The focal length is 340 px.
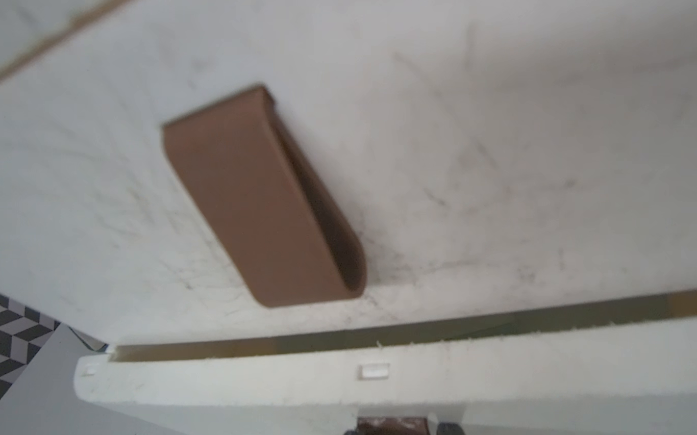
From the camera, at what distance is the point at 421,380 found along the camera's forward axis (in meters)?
0.07

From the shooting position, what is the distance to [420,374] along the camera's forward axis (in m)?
0.07

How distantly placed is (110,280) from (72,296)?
0.075ft

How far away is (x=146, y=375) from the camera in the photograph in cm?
11.4

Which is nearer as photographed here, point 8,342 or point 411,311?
point 411,311

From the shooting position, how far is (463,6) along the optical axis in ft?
0.14

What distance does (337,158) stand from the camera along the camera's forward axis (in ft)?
0.18

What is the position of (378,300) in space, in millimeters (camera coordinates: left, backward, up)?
(-7, -76, -18)

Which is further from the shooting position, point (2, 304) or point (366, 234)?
point (2, 304)

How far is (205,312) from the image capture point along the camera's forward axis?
0.10 metres

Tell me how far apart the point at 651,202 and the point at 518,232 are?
0.79 inches

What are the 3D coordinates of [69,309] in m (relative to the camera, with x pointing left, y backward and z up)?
(0.088, -0.113, -0.028)

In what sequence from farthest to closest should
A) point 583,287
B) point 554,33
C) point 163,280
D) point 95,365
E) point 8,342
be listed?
point 8,342
point 95,365
point 163,280
point 583,287
point 554,33

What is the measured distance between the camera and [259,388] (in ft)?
0.30

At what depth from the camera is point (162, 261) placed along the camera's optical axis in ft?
0.27

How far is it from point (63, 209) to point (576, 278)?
0.349 feet

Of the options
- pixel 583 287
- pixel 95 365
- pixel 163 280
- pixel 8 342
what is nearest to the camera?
pixel 583 287

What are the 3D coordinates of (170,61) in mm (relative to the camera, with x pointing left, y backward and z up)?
(25, -52, 21)

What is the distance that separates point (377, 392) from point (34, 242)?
0.09 m

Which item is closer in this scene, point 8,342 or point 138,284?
point 138,284

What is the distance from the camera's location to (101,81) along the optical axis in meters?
0.06

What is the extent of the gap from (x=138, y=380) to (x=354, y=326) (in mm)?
81

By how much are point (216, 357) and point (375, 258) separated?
0.07 m
